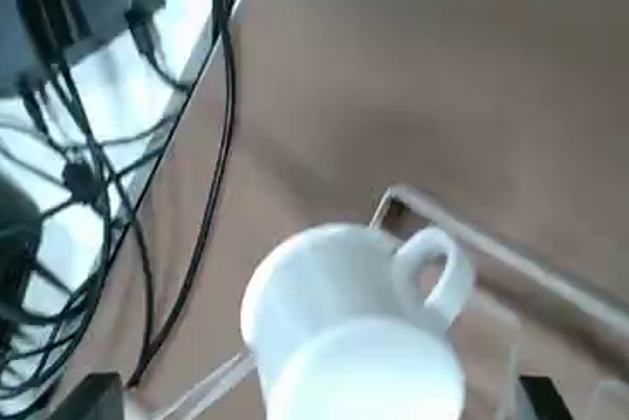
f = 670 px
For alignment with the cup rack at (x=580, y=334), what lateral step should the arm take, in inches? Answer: Right: 4.7 in
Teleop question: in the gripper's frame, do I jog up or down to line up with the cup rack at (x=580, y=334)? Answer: Down
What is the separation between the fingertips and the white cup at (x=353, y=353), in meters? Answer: 0.054 m
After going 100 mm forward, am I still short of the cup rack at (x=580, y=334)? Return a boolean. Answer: True
